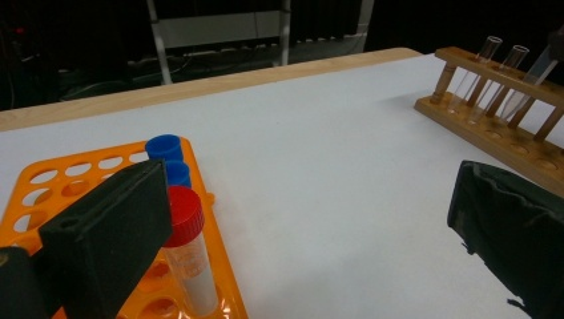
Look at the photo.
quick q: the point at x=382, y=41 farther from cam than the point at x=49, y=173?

Yes

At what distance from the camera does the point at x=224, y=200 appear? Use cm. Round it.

27 centimetres, roughly.

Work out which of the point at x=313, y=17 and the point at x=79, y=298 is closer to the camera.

Closer: the point at x=79, y=298

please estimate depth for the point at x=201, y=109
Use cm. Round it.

38 centimetres from the camera.

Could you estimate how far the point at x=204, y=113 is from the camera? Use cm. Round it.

I'd say 38 centimetres.

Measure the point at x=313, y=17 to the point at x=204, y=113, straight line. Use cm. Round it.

~223 centimetres

